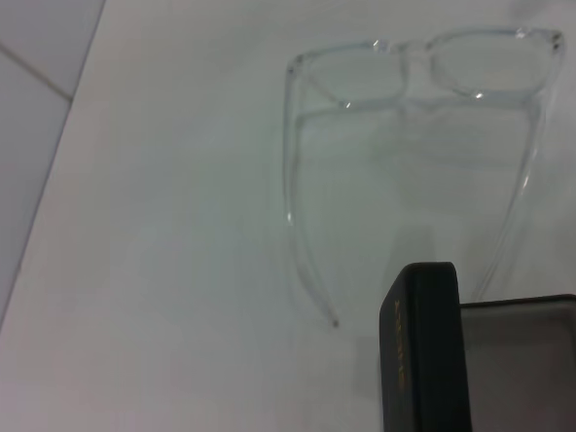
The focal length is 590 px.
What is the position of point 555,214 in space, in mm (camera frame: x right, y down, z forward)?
(128, -1, 286)

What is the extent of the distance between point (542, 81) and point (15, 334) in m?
0.38

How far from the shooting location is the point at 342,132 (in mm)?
362

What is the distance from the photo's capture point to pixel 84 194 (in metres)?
0.45

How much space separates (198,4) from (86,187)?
170 millimetres

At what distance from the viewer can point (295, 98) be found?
15.35 inches

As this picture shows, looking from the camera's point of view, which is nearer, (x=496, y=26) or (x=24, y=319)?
(x=496, y=26)

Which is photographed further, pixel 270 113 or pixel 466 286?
pixel 270 113

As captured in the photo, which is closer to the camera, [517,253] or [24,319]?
[517,253]

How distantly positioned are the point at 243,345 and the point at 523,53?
225 mm

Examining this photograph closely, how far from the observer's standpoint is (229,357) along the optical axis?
336 mm

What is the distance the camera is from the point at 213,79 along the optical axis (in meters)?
0.43

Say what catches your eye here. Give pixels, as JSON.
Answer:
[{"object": "clear glasses", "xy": [422, 69]}]

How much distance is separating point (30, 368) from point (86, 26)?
283 mm

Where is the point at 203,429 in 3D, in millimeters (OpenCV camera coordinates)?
(-46, 116, 326)

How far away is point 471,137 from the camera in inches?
12.67

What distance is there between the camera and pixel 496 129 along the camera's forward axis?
317mm

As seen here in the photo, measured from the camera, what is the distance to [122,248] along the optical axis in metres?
0.41
